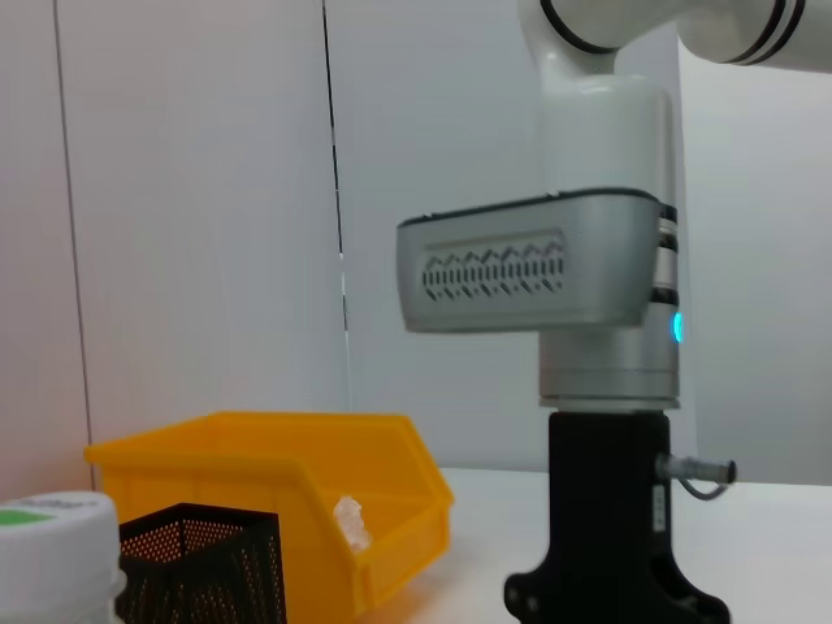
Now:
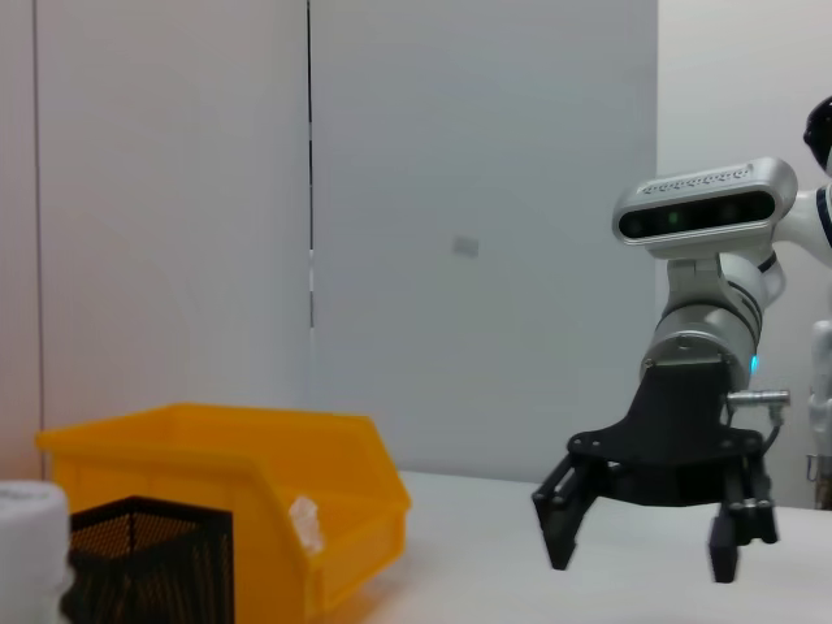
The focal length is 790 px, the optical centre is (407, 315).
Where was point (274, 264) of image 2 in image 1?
[306, 269]
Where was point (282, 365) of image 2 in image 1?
[319, 369]
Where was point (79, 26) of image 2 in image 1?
[103, 48]
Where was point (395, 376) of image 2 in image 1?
[432, 373]
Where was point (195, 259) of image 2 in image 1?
[228, 269]
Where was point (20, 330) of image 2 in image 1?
[64, 348]
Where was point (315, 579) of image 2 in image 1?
[362, 576]
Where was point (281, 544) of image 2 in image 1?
[327, 543]
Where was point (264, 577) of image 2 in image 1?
[312, 577]
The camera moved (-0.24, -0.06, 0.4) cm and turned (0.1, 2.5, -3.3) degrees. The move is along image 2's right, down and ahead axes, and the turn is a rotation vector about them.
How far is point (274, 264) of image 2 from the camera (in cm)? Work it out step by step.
In image 1: (306, 269)
Lens distortion: small
Corrected for the turn = (306, 269) rotated by (-0.1, -2.5, 3.3) degrees = (274, 263)
Shift in y = 263 − 264 = -1 px, too small to triangulate
Depth ≈ 88.5 cm
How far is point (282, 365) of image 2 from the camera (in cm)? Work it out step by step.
In image 1: (319, 369)
Lens distortion: small
Corrected for the turn = (319, 369) rotated by (-0.1, -2.5, 3.3) degrees = (281, 365)
Shift in x = 281 − 282 = -1 px, too small to triangulate
Depth ≈ 90.0 cm
